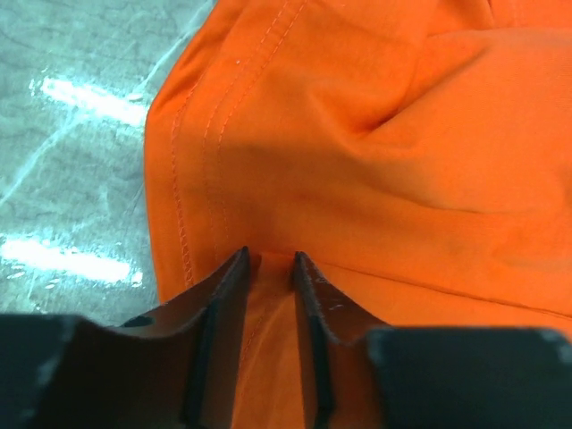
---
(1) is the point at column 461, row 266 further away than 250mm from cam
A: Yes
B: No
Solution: B: No
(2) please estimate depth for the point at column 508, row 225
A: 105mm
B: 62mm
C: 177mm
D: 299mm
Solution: C: 177mm
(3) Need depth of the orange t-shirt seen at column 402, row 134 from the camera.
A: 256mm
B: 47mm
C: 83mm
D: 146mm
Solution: D: 146mm
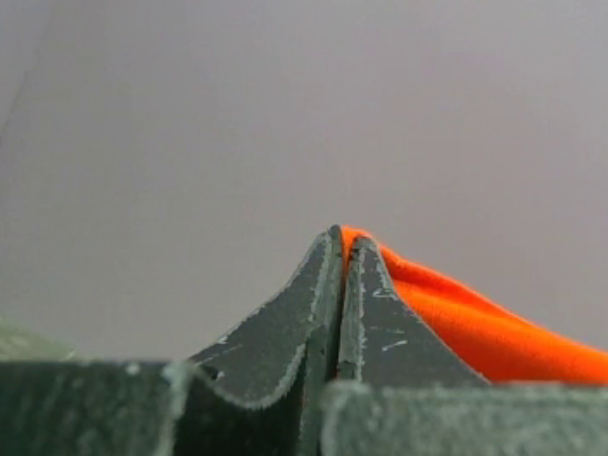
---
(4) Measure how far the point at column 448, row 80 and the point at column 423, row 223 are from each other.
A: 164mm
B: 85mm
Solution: A: 164mm
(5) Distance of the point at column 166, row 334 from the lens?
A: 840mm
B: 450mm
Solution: A: 840mm
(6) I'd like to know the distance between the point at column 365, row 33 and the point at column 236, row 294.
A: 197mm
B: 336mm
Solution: B: 336mm
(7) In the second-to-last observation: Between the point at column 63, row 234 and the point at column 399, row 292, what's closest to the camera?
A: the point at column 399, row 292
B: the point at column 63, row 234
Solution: B: the point at column 63, row 234
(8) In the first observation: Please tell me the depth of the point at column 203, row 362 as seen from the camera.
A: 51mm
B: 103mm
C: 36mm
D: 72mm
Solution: D: 72mm
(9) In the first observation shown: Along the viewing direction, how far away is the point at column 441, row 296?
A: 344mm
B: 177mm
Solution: B: 177mm
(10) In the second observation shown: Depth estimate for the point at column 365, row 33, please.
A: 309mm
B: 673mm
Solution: B: 673mm
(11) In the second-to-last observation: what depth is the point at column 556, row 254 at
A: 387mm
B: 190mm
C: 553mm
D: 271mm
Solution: B: 190mm
